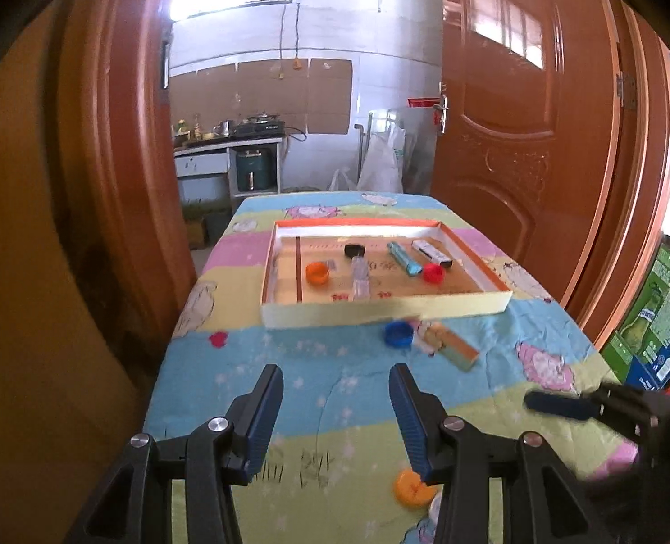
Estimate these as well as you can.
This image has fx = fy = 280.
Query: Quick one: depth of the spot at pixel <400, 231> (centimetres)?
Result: 48.5 centimetres
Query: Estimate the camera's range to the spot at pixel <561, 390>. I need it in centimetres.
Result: 20.0 centimetres
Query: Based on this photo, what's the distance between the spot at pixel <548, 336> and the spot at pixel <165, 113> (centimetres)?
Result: 54.3 centimetres
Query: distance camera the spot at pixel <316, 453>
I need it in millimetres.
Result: 167 millimetres
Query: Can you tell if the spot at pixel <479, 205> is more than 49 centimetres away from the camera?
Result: yes
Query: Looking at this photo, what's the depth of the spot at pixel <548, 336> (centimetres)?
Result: 27.2 centimetres
